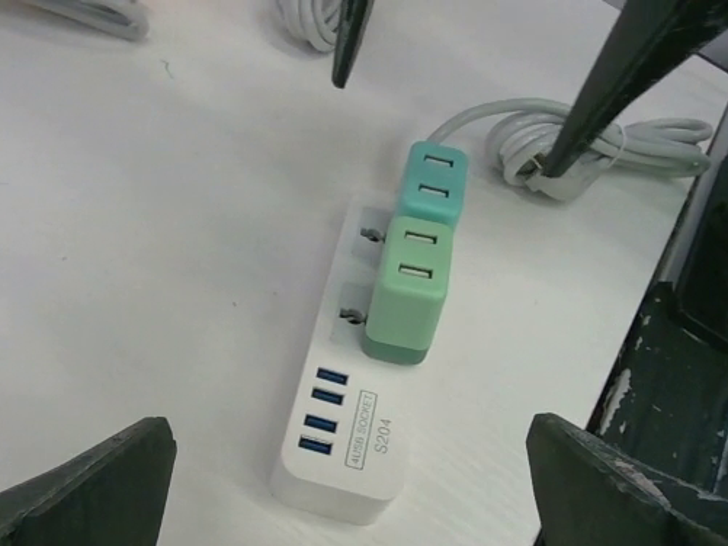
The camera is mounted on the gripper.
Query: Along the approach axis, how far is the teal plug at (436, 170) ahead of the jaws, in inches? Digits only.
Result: 5.7
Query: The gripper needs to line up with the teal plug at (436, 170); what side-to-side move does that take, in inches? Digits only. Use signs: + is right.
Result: 1.4
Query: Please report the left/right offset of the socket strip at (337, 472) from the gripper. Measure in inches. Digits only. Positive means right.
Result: -0.2
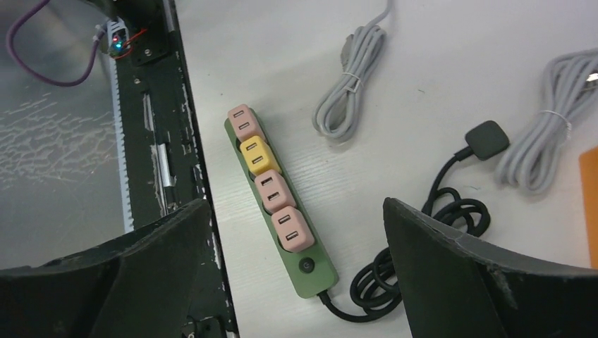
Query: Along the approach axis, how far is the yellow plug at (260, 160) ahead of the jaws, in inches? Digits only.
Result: 5.3
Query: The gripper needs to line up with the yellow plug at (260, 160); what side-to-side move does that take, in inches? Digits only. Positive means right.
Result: -1.5
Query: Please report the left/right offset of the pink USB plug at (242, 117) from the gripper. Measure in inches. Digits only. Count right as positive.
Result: -2.4
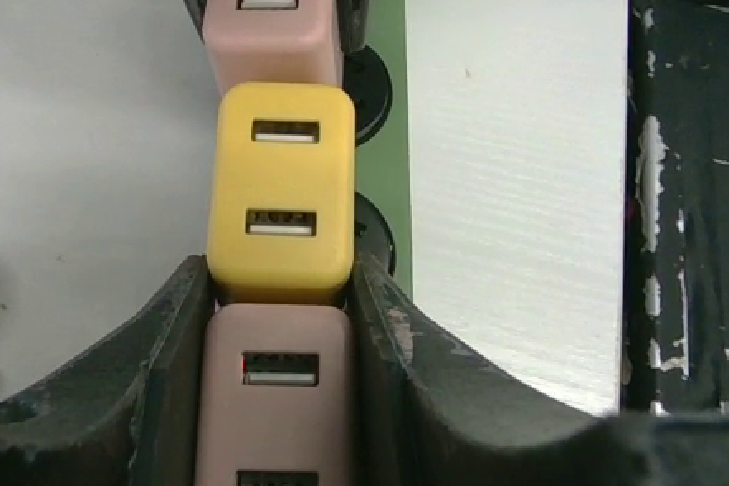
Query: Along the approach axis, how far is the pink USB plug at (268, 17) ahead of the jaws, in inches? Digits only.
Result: 1.3
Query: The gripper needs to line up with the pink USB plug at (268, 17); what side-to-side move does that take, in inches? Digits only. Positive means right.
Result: -0.1
